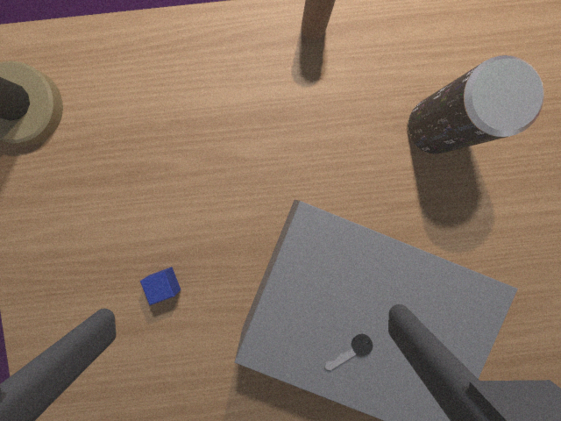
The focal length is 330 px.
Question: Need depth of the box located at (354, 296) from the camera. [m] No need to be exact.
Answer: approximately 0.31 m

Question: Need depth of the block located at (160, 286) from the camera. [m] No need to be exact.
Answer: approximately 0.37 m

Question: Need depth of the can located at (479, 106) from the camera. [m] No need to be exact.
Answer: approximately 0.27 m

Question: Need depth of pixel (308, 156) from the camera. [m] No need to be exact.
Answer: approximately 0.39 m

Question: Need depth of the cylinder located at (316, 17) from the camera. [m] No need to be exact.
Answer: approximately 0.34 m

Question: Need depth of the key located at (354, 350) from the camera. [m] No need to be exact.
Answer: approximately 0.31 m

